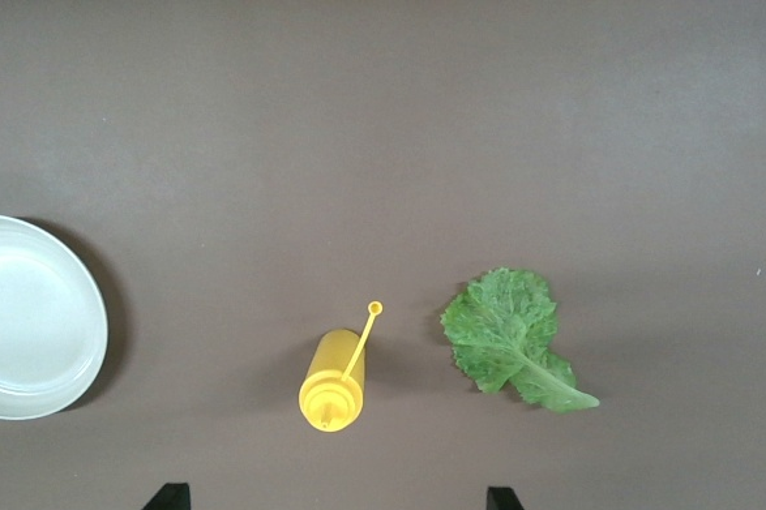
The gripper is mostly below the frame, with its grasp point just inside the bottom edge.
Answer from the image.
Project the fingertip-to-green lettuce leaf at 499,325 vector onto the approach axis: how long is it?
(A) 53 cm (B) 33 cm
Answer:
B
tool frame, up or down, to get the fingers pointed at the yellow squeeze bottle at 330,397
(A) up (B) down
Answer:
B
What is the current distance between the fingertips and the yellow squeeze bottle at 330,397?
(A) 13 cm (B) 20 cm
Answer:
B
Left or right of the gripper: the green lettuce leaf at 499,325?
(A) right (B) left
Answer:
A
